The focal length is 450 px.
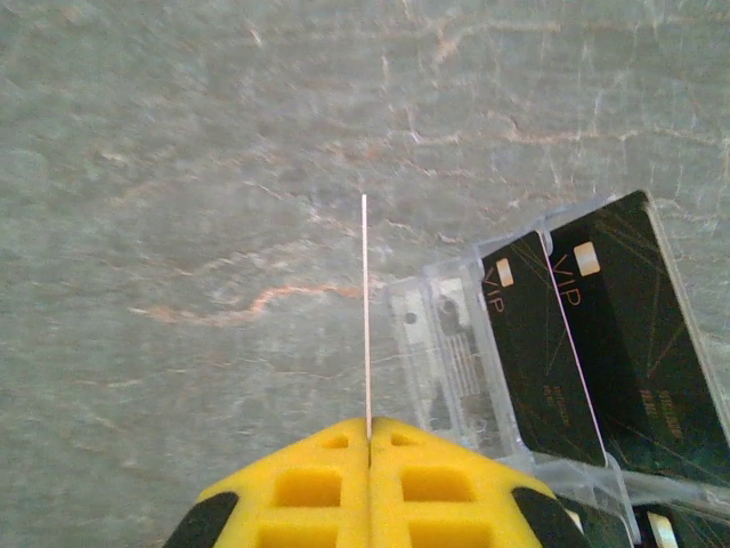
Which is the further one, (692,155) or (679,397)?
(692,155)

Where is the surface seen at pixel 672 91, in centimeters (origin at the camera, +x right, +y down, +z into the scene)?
(16.9, -9.9, 24.6)

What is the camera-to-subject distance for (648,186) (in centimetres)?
24.2

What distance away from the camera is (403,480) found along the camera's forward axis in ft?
0.225

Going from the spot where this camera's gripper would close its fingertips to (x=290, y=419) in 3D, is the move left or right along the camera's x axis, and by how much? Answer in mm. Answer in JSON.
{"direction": "left", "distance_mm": 49}

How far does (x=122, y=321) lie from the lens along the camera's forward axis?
31.4 cm

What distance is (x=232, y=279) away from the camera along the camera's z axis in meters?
0.297

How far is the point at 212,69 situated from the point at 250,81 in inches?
1.36

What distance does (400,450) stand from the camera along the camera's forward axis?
75mm

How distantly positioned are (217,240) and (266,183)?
0.051m

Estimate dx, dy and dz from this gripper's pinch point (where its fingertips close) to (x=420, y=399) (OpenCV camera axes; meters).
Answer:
(0.029, 0.039, 0.163)

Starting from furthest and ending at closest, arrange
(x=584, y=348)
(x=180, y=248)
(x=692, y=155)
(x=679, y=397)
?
(x=180, y=248)
(x=692, y=155)
(x=584, y=348)
(x=679, y=397)

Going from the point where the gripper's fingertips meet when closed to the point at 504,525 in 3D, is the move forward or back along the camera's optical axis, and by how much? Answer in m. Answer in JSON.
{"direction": "back", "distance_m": 0.037}

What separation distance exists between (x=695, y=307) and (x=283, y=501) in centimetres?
24.2

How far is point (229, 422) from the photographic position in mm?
283

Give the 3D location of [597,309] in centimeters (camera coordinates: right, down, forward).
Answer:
(7.9, 1.4, 15.4)

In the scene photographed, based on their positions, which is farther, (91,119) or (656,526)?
(91,119)

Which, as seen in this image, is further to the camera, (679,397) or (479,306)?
(479,306)

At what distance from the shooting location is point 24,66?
373 millimetres

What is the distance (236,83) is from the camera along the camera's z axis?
31.7cm

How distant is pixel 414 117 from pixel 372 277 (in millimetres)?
105

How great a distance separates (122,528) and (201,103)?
0.296 metres

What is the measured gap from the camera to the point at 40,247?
1.122ft

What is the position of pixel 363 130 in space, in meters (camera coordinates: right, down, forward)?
(-0.004, -0.090, 0.288)

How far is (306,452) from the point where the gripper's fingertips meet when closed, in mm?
22

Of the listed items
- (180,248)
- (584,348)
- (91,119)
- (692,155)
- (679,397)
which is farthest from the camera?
(91,119)
